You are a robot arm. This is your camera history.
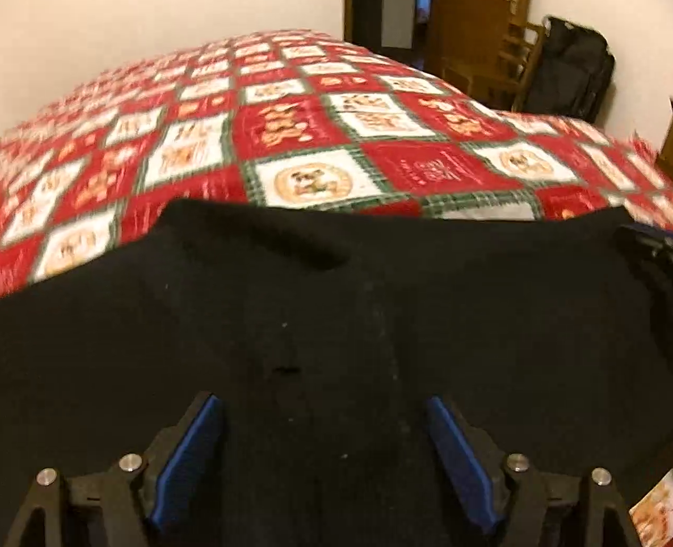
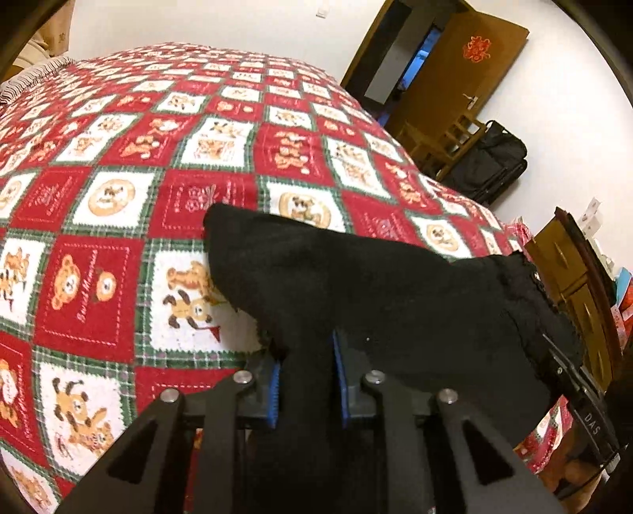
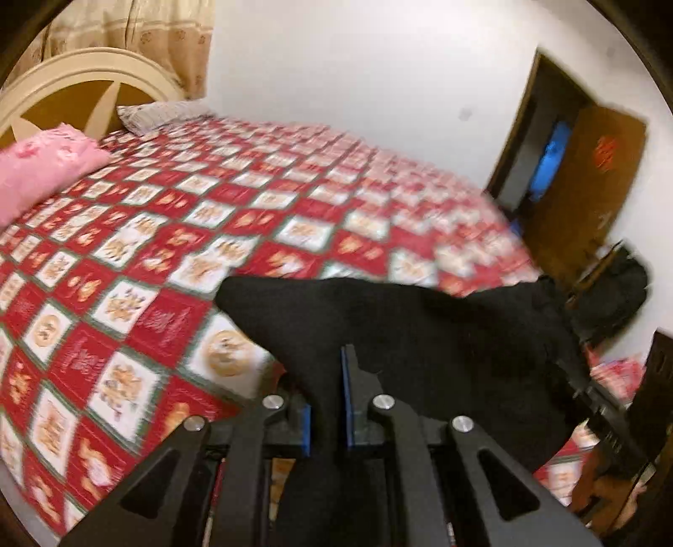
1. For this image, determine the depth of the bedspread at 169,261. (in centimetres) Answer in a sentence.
It's about 32.0 cm away.
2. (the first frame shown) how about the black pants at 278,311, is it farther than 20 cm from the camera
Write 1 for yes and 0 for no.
0
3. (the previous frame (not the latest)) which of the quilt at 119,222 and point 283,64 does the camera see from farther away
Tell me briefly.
Farther: point 283,64
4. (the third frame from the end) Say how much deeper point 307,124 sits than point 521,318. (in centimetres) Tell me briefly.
Roughly 15.8 cm farther from the camera.
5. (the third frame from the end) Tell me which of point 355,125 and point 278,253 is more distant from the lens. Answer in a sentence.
Point 355,125 lies farther out.
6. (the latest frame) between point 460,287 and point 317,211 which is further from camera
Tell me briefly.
point 317,211
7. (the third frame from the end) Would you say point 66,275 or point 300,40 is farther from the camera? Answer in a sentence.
Point 300,40 is further away.
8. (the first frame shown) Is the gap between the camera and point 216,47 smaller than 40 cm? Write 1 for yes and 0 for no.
0
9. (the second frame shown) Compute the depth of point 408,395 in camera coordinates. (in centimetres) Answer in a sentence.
I'd estimate 6.7 cm.
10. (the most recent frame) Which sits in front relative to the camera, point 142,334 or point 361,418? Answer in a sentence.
Pretty sure it's point 361,418.
